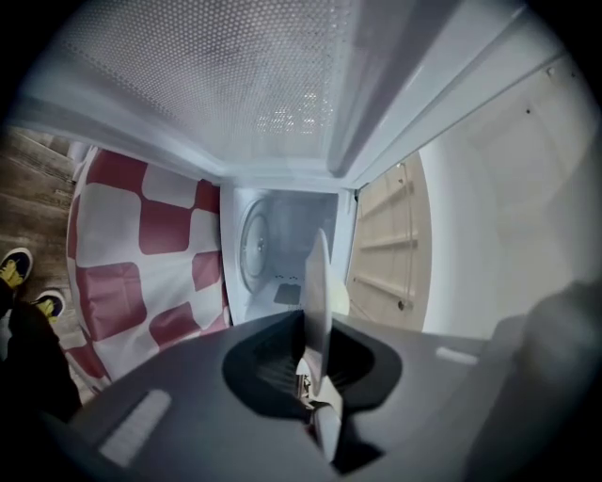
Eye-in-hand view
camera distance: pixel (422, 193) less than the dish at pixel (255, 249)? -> no
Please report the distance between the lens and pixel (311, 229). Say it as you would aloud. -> fifty centimetres
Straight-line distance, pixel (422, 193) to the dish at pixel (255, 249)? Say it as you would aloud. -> one hundred seventy-five centimetres
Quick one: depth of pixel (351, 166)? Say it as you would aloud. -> thirteen centimetres
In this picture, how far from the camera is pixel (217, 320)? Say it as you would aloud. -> twenty-five centimetres
